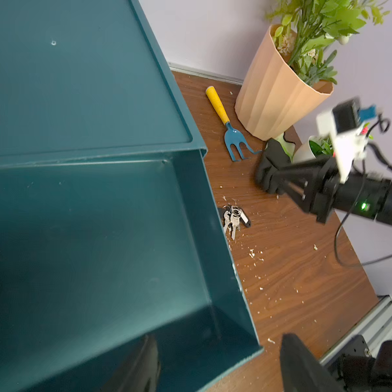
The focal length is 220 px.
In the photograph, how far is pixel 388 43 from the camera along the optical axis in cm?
51.9

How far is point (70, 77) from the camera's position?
18.2 cm

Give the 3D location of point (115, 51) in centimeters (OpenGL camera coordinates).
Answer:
(-6.9, 11.9, -21.2)

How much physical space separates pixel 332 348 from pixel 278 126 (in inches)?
19.54

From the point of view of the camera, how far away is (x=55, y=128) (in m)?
0.160

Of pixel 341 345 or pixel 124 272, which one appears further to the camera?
pixel 341 345

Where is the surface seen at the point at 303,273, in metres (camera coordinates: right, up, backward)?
(0.254, -0.170, -0.481)

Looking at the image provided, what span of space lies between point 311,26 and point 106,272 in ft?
1.796

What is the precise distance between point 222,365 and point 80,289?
0.126m

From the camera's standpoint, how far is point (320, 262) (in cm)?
51.8

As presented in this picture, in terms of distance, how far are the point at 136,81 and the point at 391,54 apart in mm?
653

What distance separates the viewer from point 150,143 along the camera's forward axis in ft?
0.609

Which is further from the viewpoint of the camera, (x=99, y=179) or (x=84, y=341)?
(x=99, y=179)

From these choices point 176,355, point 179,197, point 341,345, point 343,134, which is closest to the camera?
point 176,355

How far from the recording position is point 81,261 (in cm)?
19.1

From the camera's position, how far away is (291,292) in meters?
0.444

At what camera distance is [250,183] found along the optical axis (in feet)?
1.744
